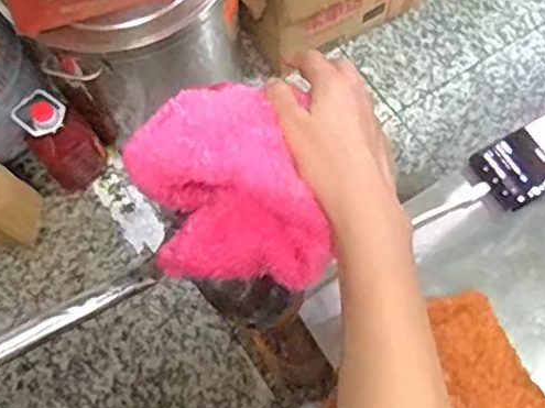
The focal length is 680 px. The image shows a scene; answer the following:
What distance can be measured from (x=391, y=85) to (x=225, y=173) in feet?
4.319

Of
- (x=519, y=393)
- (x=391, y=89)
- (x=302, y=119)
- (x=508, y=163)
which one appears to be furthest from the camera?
(x=391, y=89)

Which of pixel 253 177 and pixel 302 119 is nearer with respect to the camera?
pixel 253 177

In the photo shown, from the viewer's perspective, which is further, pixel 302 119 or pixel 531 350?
pixel 531 350

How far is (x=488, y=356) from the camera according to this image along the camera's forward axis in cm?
61.0

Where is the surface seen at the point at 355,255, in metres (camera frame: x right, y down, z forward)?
(0.048, 0.030, 0.392)

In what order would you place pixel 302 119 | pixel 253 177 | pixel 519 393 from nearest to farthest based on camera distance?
1. pixel 253 177
2. pixel 302 119
3. pixel 519 393

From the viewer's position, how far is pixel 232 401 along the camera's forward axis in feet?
4.471

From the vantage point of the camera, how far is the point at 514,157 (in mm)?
700

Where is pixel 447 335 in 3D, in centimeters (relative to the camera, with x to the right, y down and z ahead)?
(16.0, 12.0, 61.6)

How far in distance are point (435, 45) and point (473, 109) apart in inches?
7.64

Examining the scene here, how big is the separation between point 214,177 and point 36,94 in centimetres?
110.6

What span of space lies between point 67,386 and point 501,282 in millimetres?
1017

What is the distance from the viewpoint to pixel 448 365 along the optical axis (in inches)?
23.69

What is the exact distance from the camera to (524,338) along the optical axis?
637mm

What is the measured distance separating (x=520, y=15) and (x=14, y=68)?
3.964 ft

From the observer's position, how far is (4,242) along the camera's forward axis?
59.37 inches

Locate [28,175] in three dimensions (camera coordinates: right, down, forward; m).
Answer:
(-0.552, -0.065, 1.535)

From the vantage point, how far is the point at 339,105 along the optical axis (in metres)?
0.435

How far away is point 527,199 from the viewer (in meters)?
0.683

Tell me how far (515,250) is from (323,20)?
0.955 m

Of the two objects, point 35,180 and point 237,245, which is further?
point 35,180

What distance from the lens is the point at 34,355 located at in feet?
4.644
